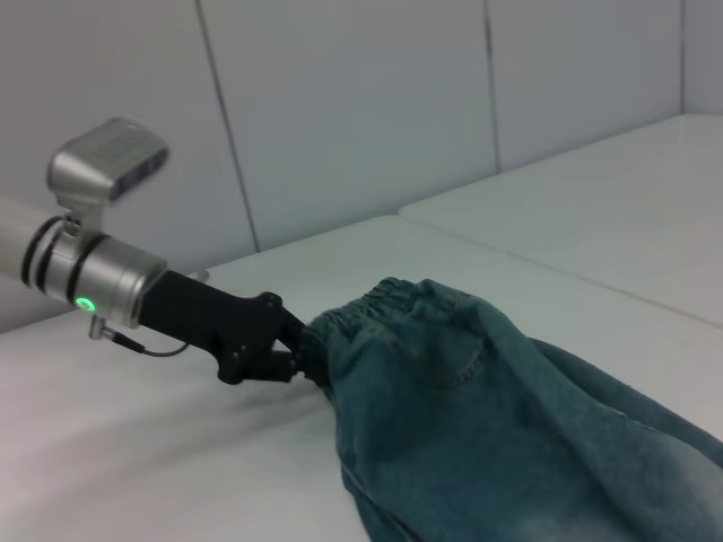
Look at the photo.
[request] Distance from camera: which is greater, pixel (263, 66) or pixel (246, 446)?
[reply] pixel (263, 66)
[request] How far is pixel (368, 514) from where the picture was taken (cm)?
[reply] 38.7 centimeters
[request] Hey, which is nearer the camera, pixel (258, 26) or pixel (35, 510)?
[reply] pixel (35, 510)
[request] how about pixel (44, 181), is it farther than 34 centimeters from the camera
[reply] yes
